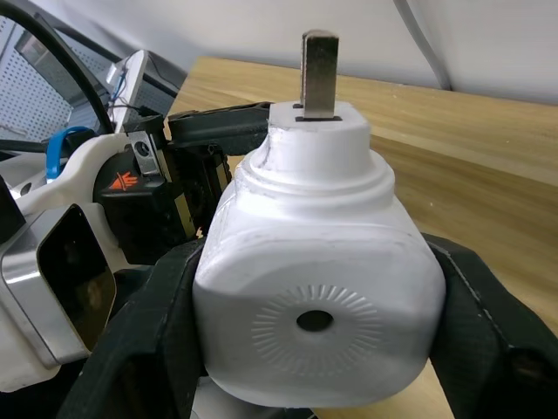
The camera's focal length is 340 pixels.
The segment joining the heater at (318, 297) and point (173, 324) has a length of three centimetres.
From the lens, the heater at (318, 297) is about seven centimetres away.
The estimated depth of point (316, 102) from the camera is eight centimetres.
Seen from the camera, point (299, 384) lies at a depth of eight centimetres.
Going straight from point (299, 384) to point (316, 102) covers seven centimetres.
